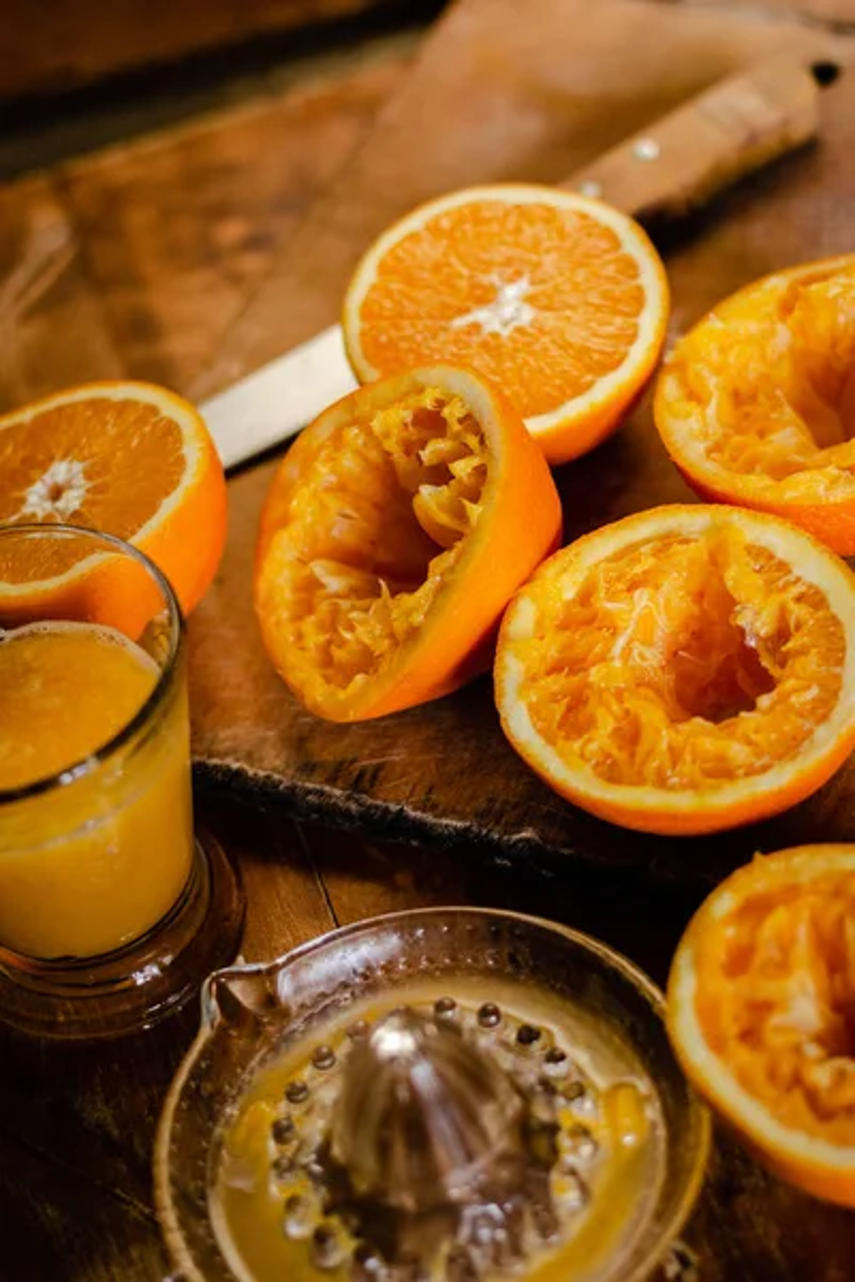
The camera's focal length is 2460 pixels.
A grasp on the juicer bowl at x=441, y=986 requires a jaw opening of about 11 centimetres.
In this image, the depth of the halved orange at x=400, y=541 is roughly 59 centimetres.
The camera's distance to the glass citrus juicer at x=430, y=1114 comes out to 50 centimetres.
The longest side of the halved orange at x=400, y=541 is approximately 9 centimetres.
